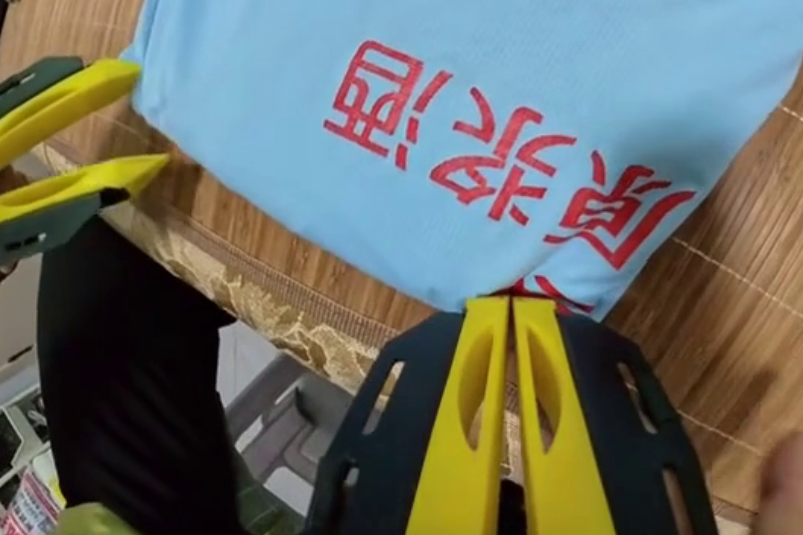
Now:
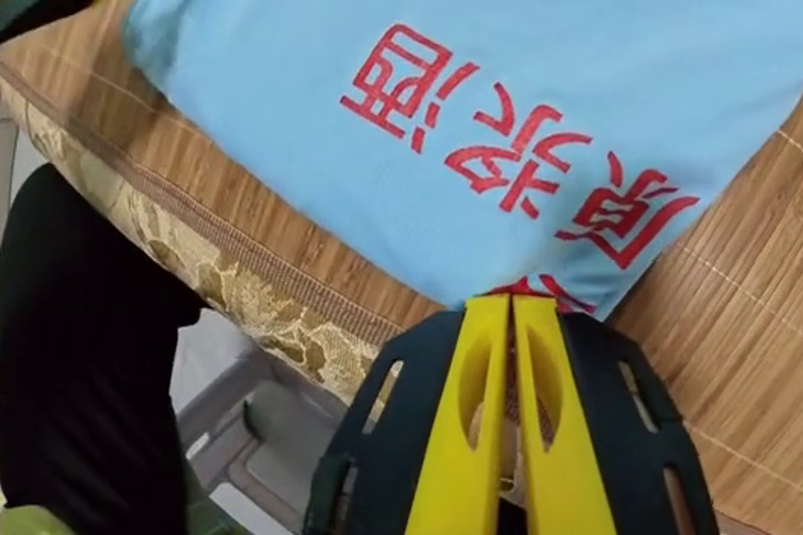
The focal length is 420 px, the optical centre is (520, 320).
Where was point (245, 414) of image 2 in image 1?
[297, 401]
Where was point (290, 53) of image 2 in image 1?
[265, 81]
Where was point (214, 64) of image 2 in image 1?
[202, 98]
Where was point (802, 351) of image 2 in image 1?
[801, 333]
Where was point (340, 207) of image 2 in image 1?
[326, 220]
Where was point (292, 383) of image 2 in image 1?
hidden
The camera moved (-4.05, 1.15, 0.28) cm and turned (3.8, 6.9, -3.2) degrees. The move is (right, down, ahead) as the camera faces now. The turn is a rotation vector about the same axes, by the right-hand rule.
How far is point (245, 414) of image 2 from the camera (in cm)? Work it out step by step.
Same point in image 1: (297, 401)
Lens distortion: too large to triangulate
Depth by eye: about 121.6 cm
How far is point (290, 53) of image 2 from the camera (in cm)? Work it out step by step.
Same point in image 1: (265, 81)
Lens distortion: too large to triangulate
Depth by eye: about 19.4 cm
